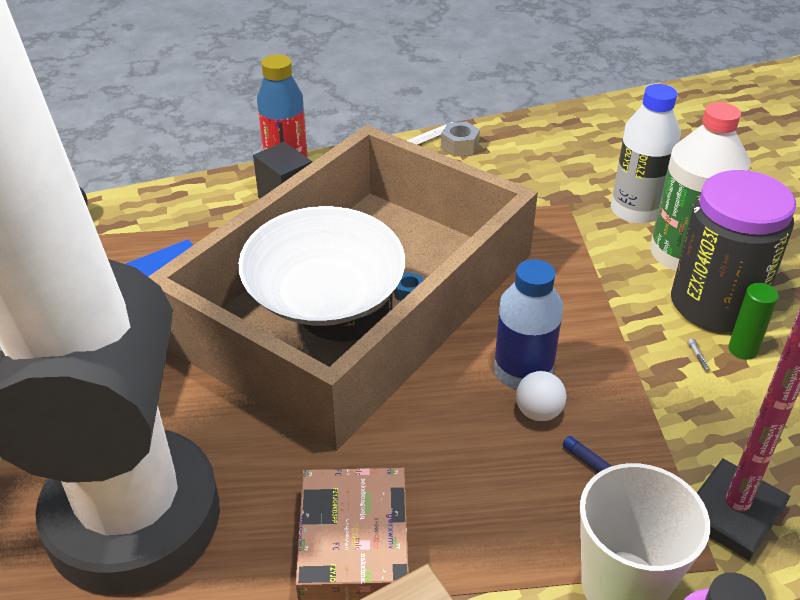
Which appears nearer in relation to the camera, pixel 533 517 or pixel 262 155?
pixel 533 517

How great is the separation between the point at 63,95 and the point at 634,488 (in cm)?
215.3

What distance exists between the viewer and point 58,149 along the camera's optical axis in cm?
46.3

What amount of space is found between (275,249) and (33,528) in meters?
0.298

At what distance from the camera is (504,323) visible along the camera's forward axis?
0.734 metres

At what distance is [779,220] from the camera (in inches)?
29.15

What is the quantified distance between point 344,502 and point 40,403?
0.231 metres

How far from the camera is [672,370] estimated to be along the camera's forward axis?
30.97 inches

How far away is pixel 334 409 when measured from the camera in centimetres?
68.9

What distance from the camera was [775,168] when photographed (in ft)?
3.329

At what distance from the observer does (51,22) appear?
8.876 ft

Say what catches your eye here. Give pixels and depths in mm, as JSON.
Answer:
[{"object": "box", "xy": [351, 532], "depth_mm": 635}, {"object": "bowl", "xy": [322, 265], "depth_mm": 818}]

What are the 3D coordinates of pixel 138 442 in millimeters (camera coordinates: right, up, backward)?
(-153, -83, -538)

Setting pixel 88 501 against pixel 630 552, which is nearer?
pixel 88 501

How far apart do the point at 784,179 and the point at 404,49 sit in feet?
5.666

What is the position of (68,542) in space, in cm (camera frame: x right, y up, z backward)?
(-22.3, -16.3, -61.9)

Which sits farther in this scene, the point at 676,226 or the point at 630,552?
the point at 676,226

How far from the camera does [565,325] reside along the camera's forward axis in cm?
82.7
